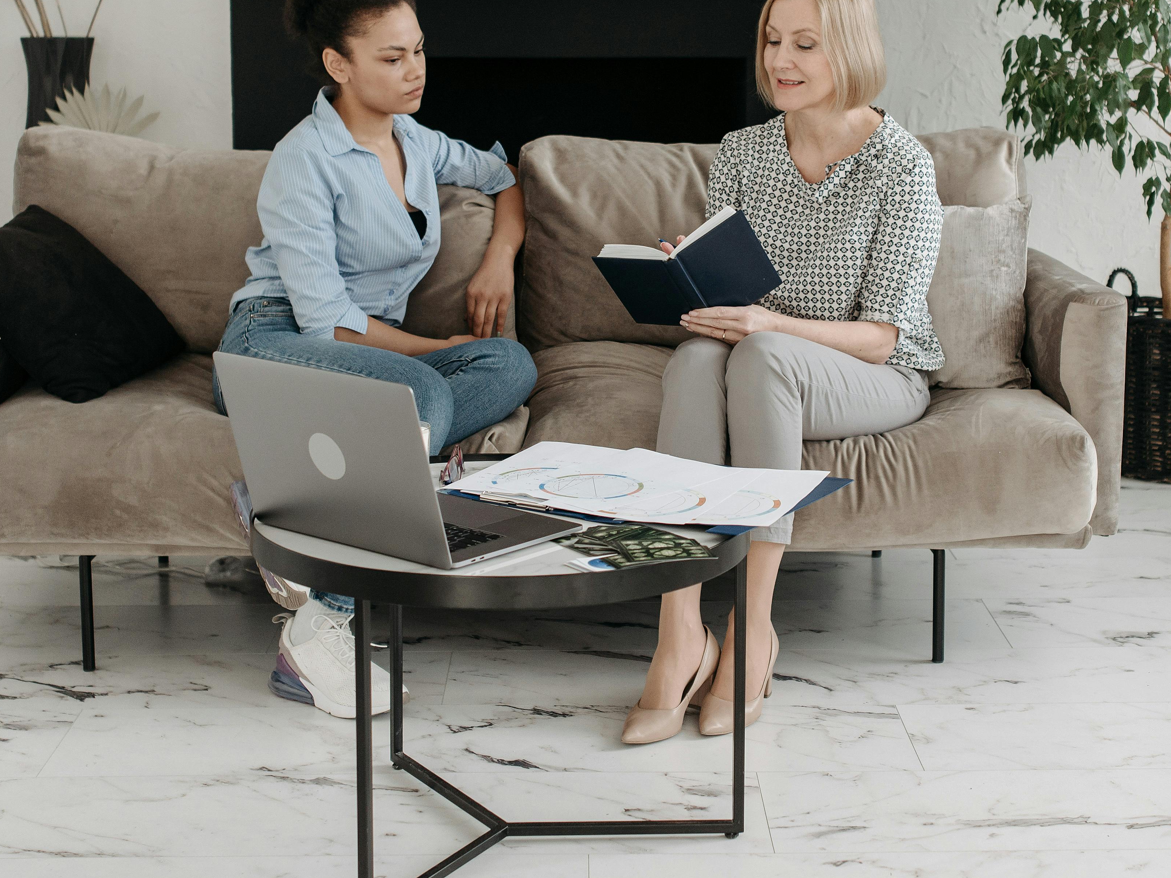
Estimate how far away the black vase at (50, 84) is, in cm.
385.2
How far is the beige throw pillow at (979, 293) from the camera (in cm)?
259.0
